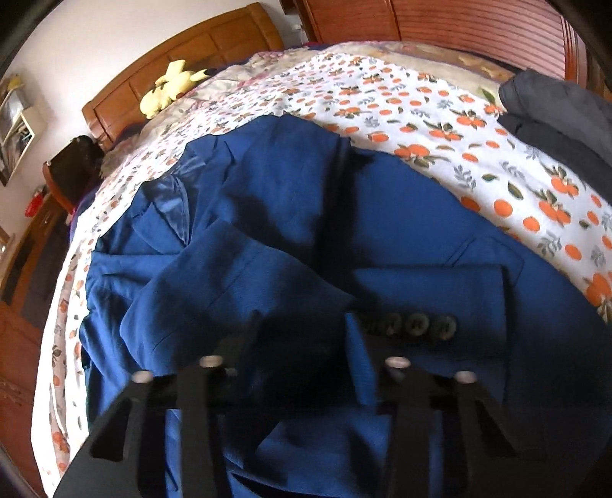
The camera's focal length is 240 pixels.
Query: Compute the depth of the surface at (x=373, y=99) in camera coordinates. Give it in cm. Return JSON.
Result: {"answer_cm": 33.7}
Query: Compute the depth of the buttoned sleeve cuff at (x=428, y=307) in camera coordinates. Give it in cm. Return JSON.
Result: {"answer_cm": 11.5}
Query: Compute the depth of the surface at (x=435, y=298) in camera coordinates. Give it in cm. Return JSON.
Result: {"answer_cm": 11.6}
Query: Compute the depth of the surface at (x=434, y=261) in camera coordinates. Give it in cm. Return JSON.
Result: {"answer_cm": 13.7}
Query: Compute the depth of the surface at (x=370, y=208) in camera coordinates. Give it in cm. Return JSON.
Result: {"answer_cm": 18.2}
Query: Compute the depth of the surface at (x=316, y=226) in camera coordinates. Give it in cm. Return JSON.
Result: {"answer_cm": 17.3}
